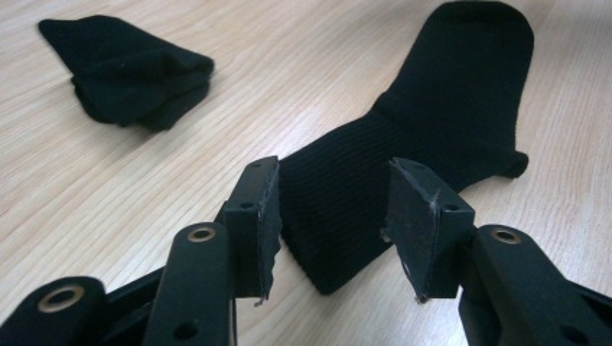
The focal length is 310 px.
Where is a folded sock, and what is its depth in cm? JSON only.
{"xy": [126, 71], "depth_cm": 17.2}
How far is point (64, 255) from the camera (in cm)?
14.5
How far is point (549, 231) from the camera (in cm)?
15.2
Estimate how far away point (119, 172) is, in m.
0.17
